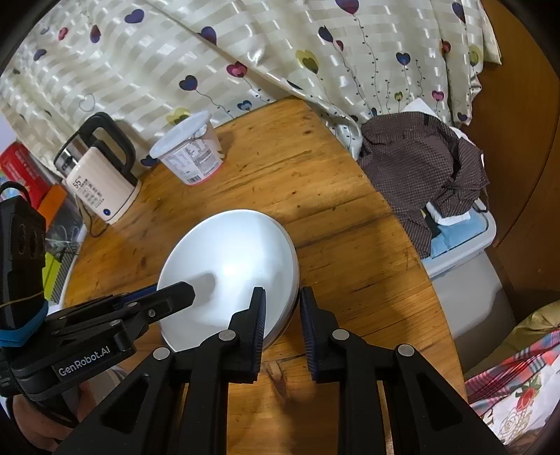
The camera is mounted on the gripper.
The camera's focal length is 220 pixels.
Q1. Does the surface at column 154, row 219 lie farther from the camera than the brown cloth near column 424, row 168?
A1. no

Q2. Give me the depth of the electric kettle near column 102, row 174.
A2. About 34.3cm from the camera.

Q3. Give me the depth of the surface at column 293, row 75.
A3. 42.4cm or so.

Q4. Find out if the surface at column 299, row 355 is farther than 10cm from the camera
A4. yes

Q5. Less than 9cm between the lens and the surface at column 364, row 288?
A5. no

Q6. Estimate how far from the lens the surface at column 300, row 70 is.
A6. The surface at column 300, row 70 sits about 42.0cm away.

